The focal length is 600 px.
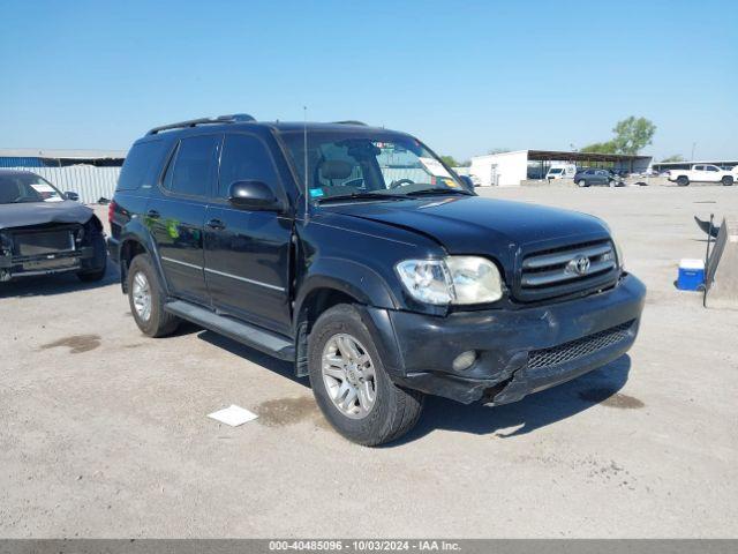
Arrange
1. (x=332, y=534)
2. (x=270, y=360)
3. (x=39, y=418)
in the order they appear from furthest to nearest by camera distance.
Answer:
(x=270, y=360) > (x=39, y=418) > (x=332, y=534)

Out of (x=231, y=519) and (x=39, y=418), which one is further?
(x=39, y=418)

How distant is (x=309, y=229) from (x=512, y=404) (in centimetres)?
195

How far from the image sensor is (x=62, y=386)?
4969mm

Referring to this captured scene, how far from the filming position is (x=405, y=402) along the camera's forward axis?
137 inches

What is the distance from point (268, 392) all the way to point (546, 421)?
209cm

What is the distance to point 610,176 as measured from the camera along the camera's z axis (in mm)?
56250

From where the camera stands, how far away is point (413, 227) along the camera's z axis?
11.4 feet

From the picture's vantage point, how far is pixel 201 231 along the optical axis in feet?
16.4

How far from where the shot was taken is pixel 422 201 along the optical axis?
14.1 ft

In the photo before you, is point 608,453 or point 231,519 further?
point 608,453

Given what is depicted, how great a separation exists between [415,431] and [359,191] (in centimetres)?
175

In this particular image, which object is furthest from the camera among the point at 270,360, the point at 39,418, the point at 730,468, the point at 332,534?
the point at 270,360

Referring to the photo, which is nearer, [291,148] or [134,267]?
[291,148]

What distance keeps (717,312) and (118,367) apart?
643 cm

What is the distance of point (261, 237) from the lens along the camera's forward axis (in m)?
4.34

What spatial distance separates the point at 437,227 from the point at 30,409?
3378mm

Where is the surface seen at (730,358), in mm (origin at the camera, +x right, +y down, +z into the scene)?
(3187, 717, 5266)

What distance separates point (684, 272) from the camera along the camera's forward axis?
7836 millimetres

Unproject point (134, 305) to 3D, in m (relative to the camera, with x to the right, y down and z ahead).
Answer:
(-2.53, 0.30, 6.45)

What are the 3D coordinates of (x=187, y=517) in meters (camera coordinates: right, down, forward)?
(-0.93, 1.24, 3.07)

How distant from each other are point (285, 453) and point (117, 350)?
9.85 ft

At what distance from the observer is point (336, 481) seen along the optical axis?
11.0 ft
